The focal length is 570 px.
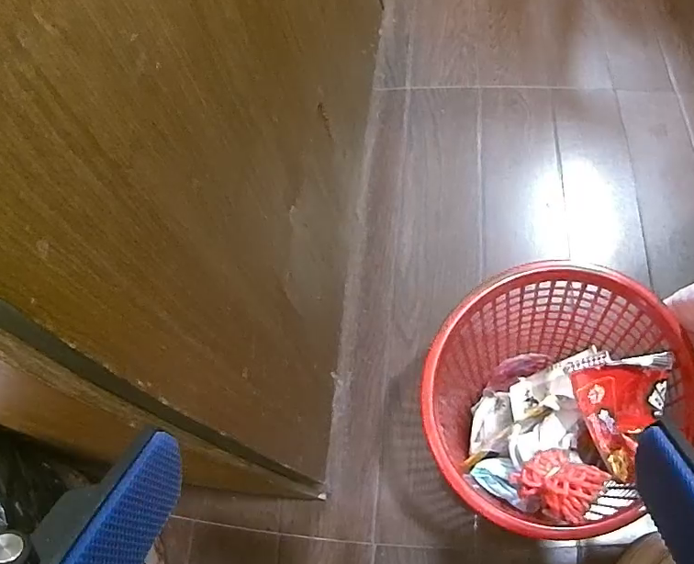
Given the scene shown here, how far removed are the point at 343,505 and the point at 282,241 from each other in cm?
31.0

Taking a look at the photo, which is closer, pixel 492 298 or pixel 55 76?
pixel 55 76

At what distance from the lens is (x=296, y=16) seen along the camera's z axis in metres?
0.365

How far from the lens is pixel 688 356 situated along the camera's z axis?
0.361 meters

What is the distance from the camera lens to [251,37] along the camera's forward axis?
0.295m

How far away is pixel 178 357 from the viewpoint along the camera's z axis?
0.772ft

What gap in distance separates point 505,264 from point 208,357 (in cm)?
43.7

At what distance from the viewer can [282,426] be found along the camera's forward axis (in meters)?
0.363

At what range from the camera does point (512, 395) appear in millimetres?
474

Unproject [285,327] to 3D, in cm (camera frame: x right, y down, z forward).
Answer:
(-4.1, 2.9, 36.8)

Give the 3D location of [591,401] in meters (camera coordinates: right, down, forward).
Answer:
(0.182, 0.091, 0.390)

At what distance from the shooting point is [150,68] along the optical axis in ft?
0.662

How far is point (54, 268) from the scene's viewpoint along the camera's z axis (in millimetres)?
157

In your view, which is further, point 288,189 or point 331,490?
point 331,490

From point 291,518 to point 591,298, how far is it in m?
0.363

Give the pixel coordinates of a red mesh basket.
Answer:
(559, 316)

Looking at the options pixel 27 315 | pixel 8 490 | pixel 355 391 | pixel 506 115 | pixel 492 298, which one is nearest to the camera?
pixel 27 315

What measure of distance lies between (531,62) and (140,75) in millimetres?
701
